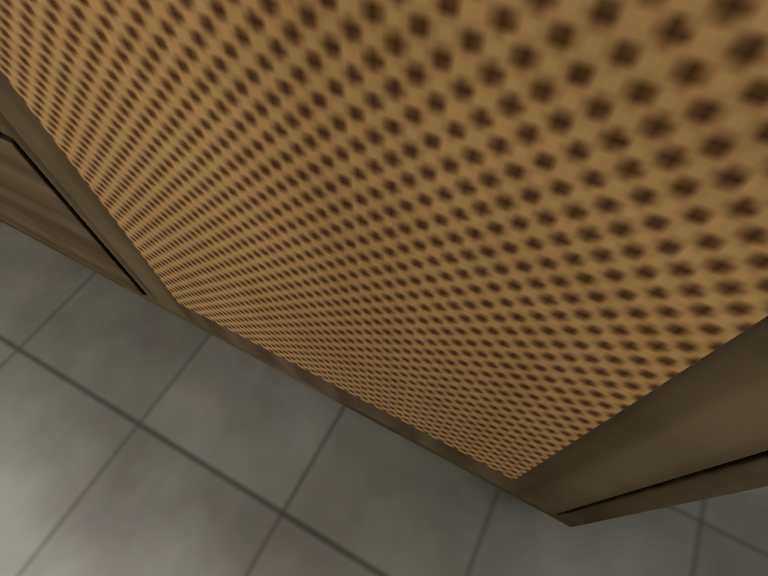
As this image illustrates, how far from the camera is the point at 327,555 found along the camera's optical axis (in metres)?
0.478

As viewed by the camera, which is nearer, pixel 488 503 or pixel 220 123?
pixel 220 123

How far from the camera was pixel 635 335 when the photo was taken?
156 millimetres

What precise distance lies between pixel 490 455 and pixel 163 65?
30.7 centimetres

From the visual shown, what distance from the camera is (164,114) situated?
19.0 cm

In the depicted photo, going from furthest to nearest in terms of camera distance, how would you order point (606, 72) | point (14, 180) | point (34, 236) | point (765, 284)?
point (34, 236) > point (14, 180) > point (765, 284) > point (606, 72)

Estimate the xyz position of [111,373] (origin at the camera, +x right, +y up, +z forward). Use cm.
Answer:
(-33.7, -10.6, 57.6)

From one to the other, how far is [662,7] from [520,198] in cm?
5.7

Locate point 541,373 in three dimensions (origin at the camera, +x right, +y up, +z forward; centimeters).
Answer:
(7.0, -3.8, 20.7)

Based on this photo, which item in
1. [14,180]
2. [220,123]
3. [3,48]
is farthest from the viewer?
[14,180]

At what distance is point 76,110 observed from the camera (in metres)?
0.226

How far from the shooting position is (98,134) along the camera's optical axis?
0.770ft

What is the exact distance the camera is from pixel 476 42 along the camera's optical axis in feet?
0.341

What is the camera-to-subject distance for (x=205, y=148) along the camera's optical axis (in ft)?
0.641

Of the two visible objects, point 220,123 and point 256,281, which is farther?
point 256,281

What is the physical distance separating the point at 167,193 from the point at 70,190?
0.138m

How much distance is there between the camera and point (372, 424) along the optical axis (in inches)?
21.51

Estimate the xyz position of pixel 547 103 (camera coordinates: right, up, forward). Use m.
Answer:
(0.038, 0.042, 0.107)

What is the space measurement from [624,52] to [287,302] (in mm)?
235

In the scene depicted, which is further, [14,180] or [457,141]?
[14,180]

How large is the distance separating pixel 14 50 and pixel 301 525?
0.462 m

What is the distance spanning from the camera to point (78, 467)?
52.0cm

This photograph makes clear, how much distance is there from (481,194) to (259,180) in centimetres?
9.9
